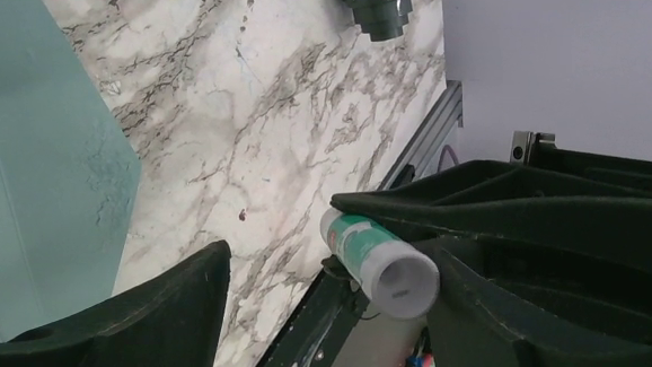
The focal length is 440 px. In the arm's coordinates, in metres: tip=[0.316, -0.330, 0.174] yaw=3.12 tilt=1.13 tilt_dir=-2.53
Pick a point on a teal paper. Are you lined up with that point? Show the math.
Teal paper: pixel (59, 163)
Where the gripper would land, going straight down: (64, 185)
Gap right in the image ≈ 0.000 m
Gap up in the image ≈ 0.012 m
Image right, in the arm's axes = (cos(yaw), sin(yaw)) = (cos(3.12), sin(3.12)) = (-1.000, 0.022)
Image up, in the arm's axes = (-sin(yaw), cos(yaw)) = (-0.022, -1.000)
Move = gap right × image right + gap up × image up = 0.000 × (-1.000, 0.022) + 0.012 × (-0.022, -1.000) = (0.000, -0.012) m
New position = tip + move = (0.316, -0.330) + (0.000, -0.012) = (0.316, -0.342) m
Length of the move = √(0.000² + (-0.012)²) = 0.012 m
Lined up (within 0.02 m)? 0.012 < 0.02, so yes
